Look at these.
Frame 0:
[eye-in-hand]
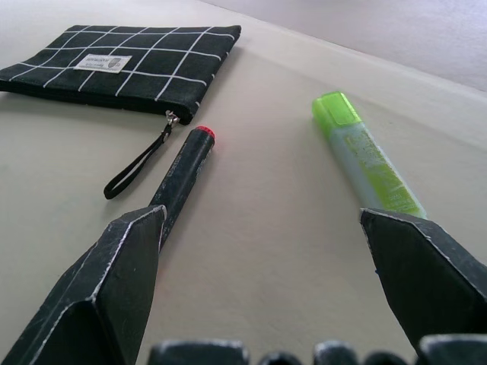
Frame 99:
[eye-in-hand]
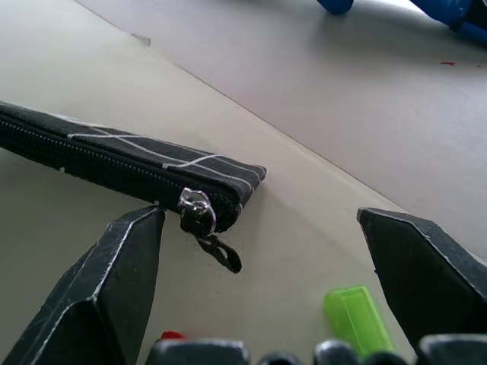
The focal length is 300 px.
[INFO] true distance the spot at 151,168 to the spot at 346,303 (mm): 109
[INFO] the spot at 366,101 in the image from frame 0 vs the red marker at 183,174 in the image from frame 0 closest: red marker at 183,174 in the image from frame 0
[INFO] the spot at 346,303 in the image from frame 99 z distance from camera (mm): 141
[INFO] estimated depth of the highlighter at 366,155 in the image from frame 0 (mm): 163
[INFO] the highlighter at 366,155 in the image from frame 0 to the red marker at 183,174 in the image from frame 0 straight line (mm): 102
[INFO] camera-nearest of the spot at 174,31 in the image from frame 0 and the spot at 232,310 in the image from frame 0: spot at 232,310 in the image from frame 0
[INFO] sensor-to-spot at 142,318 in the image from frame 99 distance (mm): 73
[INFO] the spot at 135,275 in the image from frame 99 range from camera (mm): 70
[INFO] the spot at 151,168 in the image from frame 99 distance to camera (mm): 107
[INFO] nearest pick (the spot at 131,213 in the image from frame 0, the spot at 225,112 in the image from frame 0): spot at 131,213 in the image from frame 0
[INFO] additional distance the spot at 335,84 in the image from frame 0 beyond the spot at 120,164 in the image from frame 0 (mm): 35
